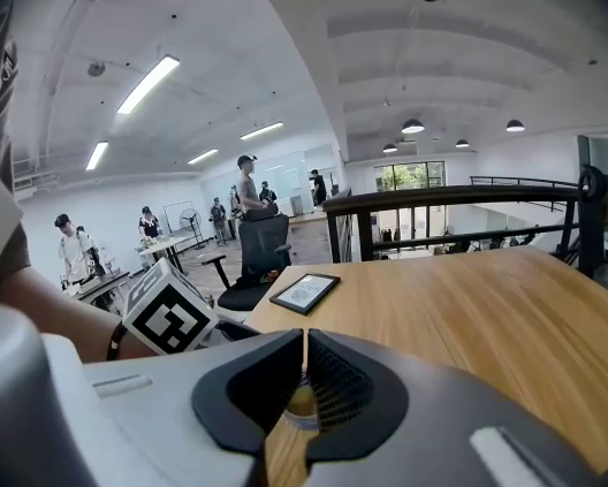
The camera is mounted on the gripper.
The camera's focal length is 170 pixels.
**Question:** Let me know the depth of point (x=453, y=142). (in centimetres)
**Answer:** 504.9 centimetres.

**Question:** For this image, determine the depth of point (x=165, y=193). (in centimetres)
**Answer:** 507.2 centimetres.

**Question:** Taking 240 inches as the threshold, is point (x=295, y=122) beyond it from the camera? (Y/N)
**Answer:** N.

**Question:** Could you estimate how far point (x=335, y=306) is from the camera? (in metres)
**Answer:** 0.475 metres.

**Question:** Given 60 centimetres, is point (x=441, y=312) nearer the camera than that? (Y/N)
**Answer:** Y.

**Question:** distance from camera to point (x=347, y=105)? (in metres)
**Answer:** 4.147 metres.

